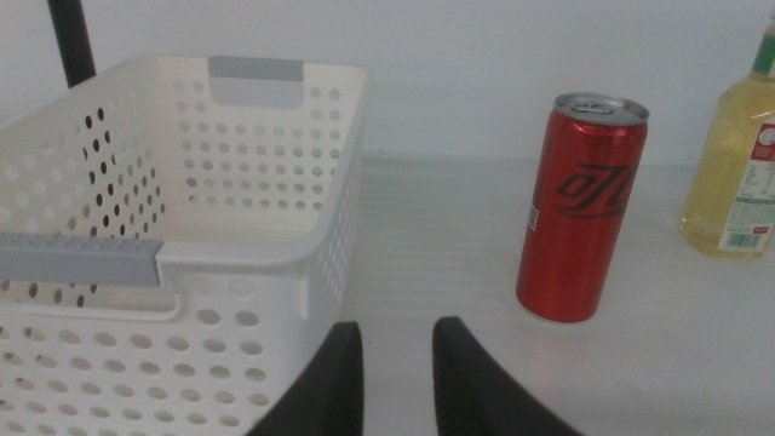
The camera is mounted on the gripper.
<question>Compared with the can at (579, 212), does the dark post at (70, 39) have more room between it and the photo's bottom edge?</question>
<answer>yes</answer>
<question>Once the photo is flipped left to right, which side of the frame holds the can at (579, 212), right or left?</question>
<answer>left</answer>
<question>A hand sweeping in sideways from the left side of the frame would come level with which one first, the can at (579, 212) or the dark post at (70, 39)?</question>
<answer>the dark post</answer>
